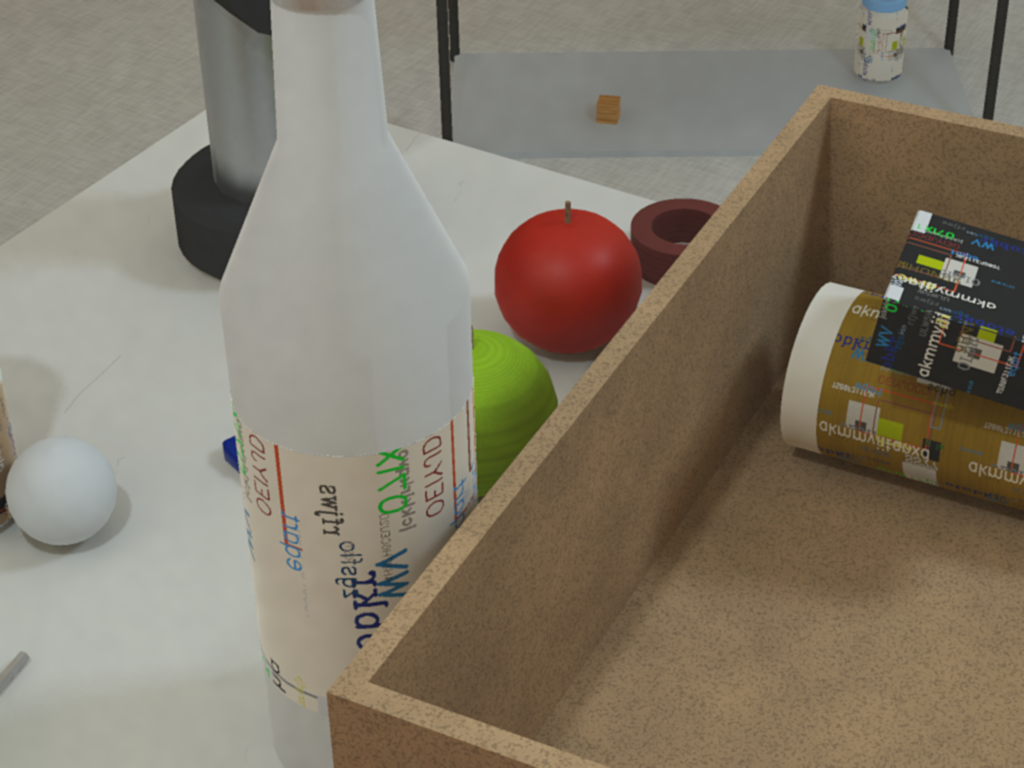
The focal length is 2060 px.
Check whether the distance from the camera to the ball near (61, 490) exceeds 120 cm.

No.

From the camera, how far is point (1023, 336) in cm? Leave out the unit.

74

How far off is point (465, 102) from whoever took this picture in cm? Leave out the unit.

264

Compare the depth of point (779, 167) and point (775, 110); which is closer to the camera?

point (779, 167)

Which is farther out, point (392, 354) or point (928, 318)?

point (928, 318)

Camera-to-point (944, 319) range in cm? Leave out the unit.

74

